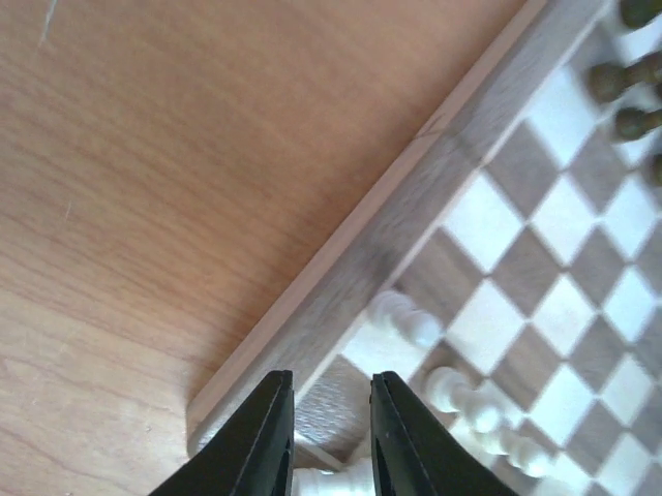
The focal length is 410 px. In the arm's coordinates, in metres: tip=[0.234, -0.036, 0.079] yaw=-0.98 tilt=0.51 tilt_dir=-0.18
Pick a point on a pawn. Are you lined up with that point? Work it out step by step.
Pawn: pixel (635, 123)
Spot straight below the gripper: (287, 345)
Error right in the picture ≈ 0.148 m
Error up in the picture ≈ 0.081 m
Picture right, in the arm's axes = (cos(yaw), sin(yaw)) = (cos(-0.98), sin(-0.98)) = (0.557, -0.830)
Picture up, in the arm's axes = (-sin(yaw), cos(yaw)) = (0.830, 0.557)
Move = error right · picture right + error up · picture up = 0.148 · (0.557, -0.830) + 0.081 · (0.830, 0.557) = (0.150, -0.078) m
New position = tip + move = (0.234, -0.036) + (0.150, -0.078) = (0.384, -0.114) m
Distance to move = √(0.150² + (-0.078)²) = 0.169 m
Lined up (within 0.02 m)? 0.169 ≥ 0.02, so no
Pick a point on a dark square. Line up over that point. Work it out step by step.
Dark square: pixel (592, 443)
Spot straight below the gripper: (287, 345)
Error right in the picture ≈ 0.148 m
Error up in the picture ≈ -0.066 m
Picture right, in the arm's axes = (cos(yaw), sin(yaw)) = (cos(-0.98), sin(-0.98)) = (0.557, -0.830)
Picture up, in the arm's axes = (-sin(yaw), cos(yaw)) = (0.830, 0.557)
Move = error right · picture right + error up · picture up = 0.148 · (0.557, -0.830) + (-0.066) · (0.830, 0.557) = (0.028, -0.160) m
New position = tip + move = (0.234, -0.036) + (0.028, -0.160) = (0.262, -0.196) m
Distance to move = √(0.028² + (-0.160)²) = 0.162 m
Lined up before moving (within 0.02 m)? 0.162 ≥ 0.02, so no
